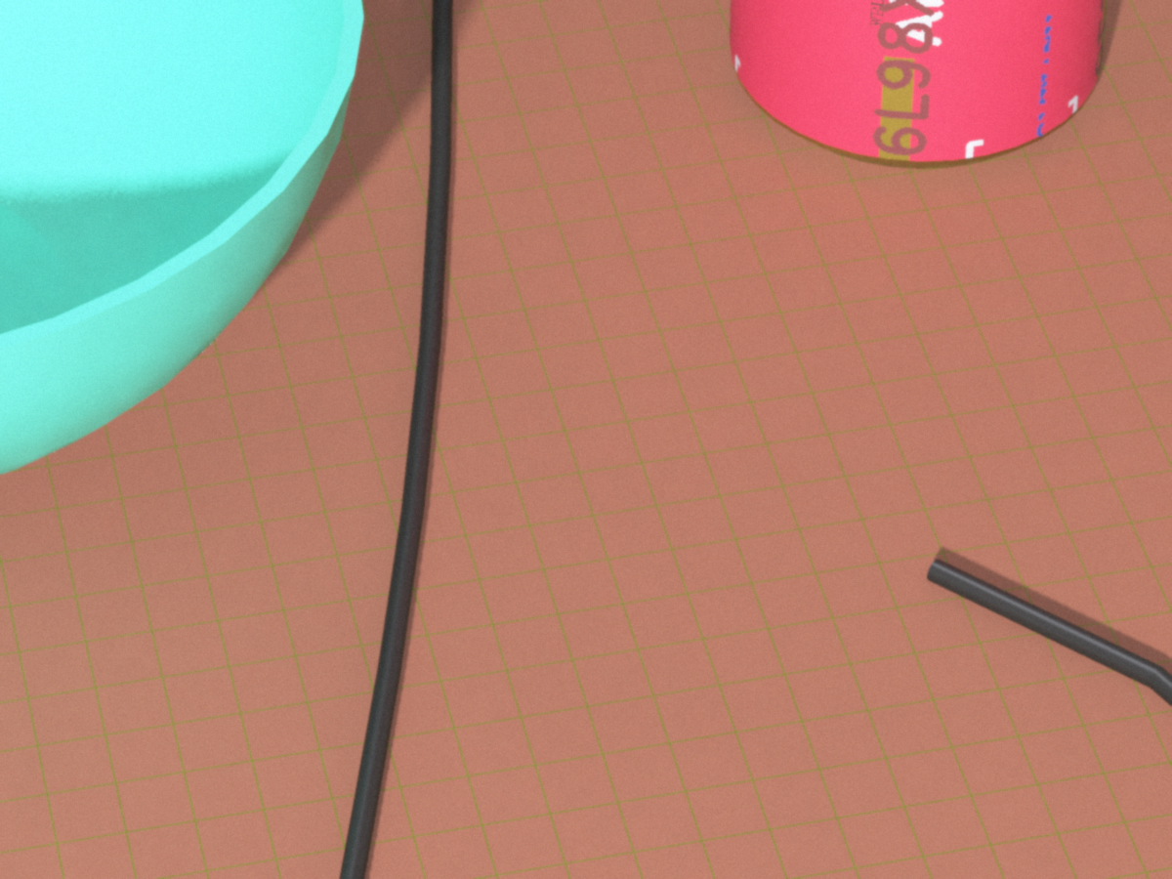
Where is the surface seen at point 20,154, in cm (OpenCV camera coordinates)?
(-9.7, -4.9, 82.9)

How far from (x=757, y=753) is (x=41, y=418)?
0.120m

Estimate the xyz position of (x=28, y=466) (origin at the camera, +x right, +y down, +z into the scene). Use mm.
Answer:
(-90, 4, 780)

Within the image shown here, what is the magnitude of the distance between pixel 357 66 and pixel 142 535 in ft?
0.413

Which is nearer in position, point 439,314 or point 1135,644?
point 1135,644

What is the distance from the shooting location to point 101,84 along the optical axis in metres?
0.828

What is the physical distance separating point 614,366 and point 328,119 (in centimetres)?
7.8

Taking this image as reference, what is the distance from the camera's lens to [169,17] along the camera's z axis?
32.38 inches

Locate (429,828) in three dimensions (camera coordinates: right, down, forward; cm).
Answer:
(-2.3, 5.8, 72.0)

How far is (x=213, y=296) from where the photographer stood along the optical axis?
732 millimetres

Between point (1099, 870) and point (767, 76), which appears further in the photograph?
point (767, 76)

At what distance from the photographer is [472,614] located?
754 mm

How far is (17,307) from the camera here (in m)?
0.803

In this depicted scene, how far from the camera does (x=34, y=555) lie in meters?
0.764

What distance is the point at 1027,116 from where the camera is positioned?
0.830m

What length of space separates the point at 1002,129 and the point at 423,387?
0.379 ft

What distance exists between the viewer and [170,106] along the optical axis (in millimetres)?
819

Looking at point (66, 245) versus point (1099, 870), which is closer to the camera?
point (1099, 870)

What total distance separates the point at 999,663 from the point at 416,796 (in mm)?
94

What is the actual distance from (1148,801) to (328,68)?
178 mm

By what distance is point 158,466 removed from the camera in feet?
2.558
